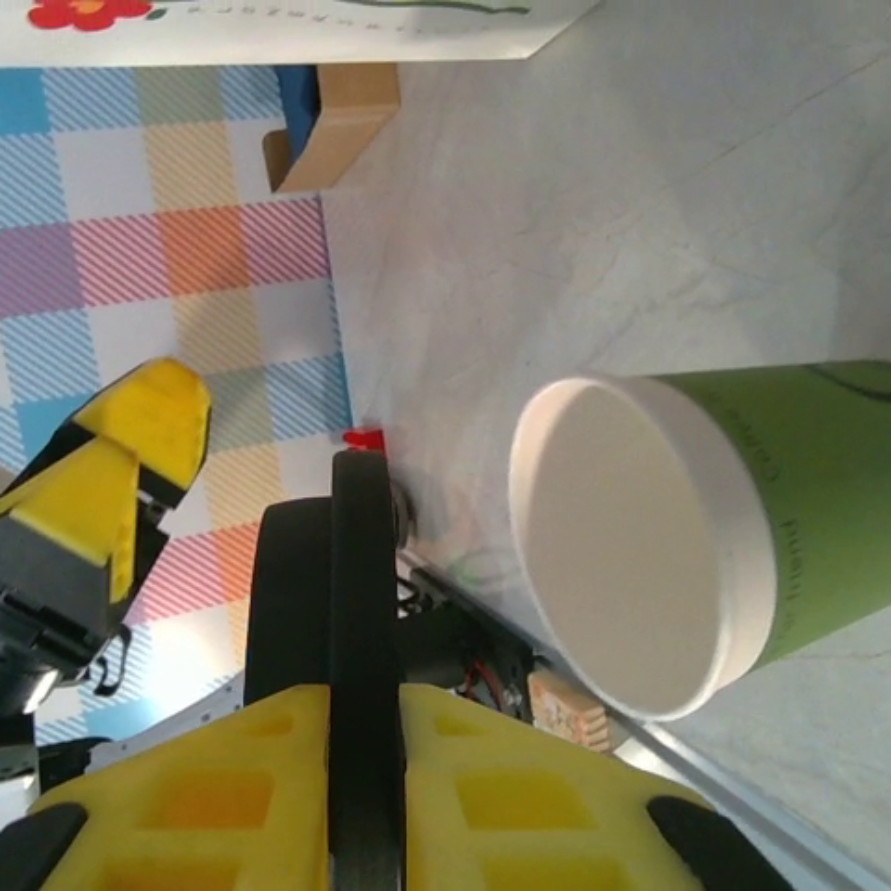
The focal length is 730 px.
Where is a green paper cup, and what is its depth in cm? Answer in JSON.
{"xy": [710, 520], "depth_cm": 14.5}
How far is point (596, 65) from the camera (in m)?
0.31
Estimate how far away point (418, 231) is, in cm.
52.4
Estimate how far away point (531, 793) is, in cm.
7.0
